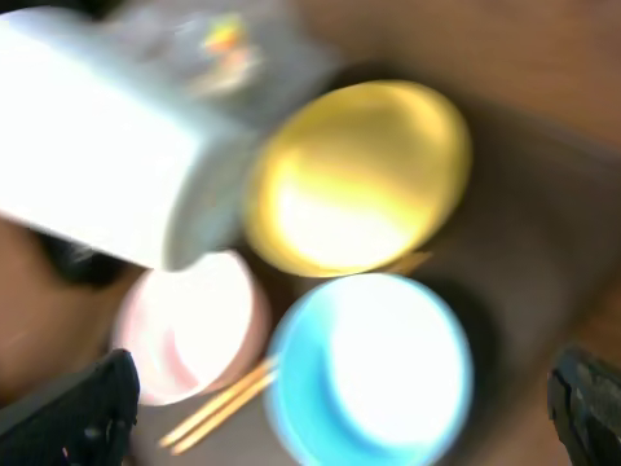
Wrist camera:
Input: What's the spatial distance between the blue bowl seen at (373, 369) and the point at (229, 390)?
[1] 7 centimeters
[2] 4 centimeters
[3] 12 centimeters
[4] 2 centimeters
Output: 3
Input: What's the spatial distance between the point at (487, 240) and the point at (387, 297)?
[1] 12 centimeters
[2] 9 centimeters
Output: 2
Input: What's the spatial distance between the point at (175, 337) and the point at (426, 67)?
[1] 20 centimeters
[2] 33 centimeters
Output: 2
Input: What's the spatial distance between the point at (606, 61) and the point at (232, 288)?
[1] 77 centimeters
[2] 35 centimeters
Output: 2
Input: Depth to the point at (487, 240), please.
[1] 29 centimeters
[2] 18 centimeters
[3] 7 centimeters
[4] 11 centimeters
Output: 1
